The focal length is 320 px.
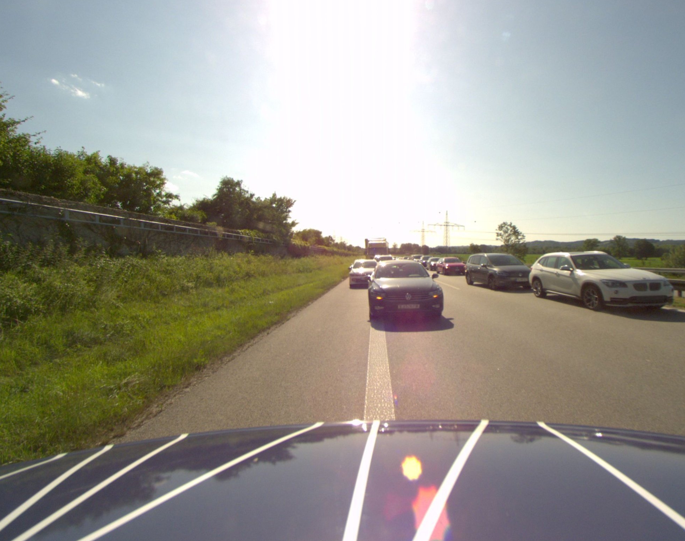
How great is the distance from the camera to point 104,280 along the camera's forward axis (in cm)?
807

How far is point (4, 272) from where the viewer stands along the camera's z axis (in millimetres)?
6969

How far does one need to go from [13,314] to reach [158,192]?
9.11m

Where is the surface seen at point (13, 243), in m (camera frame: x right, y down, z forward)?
(-6.84, -0.58, 7.59)

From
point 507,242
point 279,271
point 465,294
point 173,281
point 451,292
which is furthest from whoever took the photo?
point 507,242

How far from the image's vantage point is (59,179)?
9426mm

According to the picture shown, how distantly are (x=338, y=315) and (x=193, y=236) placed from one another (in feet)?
27.0

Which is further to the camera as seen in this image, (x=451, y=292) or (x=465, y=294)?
(x=451, y=292)

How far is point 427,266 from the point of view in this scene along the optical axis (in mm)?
36070

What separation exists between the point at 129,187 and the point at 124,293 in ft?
19.9

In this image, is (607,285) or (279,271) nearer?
(607,285)

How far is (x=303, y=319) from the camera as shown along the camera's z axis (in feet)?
30.1

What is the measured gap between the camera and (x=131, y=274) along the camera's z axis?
963cm

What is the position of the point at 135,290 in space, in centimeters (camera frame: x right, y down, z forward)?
(-524, 50, 896)

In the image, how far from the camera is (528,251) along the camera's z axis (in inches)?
2296

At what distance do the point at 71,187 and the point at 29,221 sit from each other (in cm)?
248

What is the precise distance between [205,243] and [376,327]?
1068 centimetres

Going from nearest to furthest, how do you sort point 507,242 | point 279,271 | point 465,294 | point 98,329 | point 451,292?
1. point 98,329
2. point 465,294
3. point 451,292
4. point 279,271
5. point 507,242

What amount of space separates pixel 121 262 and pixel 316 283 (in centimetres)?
1170

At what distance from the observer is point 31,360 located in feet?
17.9

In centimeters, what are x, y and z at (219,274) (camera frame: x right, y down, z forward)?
(-483, 14, 1356)

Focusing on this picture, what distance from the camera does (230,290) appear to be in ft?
42.5

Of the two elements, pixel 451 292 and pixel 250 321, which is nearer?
pixel 250 321
